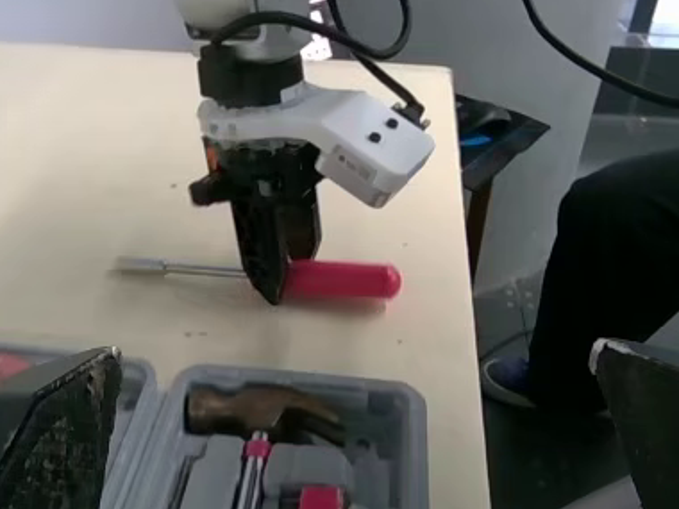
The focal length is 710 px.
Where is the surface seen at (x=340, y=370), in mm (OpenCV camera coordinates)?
(0, 59, 354)

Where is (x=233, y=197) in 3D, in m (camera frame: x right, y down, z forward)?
(-0.053, -0.028, 0.350)

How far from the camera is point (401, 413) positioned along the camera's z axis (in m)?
0.311

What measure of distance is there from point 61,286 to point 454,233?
0.245 meters

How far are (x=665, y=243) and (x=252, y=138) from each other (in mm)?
709

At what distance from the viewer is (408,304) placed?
398 mm

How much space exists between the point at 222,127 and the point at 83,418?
254 millimetres

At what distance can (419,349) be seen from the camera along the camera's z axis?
36.9cm

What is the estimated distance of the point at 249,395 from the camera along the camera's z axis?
1.033 feet

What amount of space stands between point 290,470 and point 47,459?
0.223m

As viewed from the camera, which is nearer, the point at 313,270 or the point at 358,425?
the point at 358,425

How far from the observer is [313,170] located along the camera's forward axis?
344 millimetres

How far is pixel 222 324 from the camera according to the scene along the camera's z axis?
37.9cm

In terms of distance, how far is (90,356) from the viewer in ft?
0.294

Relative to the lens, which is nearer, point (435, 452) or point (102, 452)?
point (102, 452)

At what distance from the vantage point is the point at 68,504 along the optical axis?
0.076 m

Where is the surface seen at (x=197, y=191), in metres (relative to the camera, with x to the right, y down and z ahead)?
(-0.072, -0.031, 0.354)

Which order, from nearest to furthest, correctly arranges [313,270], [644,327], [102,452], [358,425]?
1. [102,452]
2. [358,425]
3. [313,270]
4. [644,327]

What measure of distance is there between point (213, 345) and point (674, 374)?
301mm

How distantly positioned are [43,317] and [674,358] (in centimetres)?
35.2

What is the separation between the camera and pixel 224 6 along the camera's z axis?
0.300 meters

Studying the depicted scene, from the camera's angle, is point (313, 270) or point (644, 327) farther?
point (644, 327)

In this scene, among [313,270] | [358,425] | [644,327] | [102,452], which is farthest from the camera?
[644,327]
